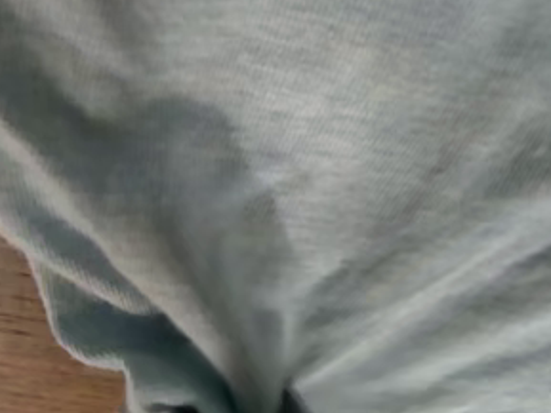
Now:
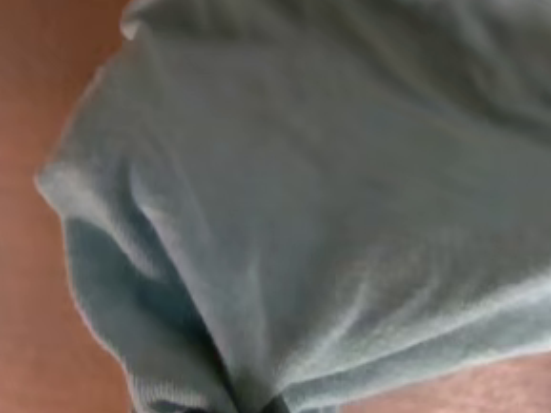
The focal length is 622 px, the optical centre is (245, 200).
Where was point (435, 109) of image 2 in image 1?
out of view
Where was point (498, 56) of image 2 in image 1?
out of view
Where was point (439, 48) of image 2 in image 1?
out of view
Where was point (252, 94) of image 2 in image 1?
out of view
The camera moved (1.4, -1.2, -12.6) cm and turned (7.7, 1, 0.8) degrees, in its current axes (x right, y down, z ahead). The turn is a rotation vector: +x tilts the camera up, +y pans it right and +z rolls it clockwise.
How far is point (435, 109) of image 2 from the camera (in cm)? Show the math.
Same point in image 1: out of view, so can't triangulate
Estimated depth ~ 18.2 cm
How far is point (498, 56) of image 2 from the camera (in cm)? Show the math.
Same point in image 1: out of view, so can't triangulate
Estimated depth ~ 17.9 cm
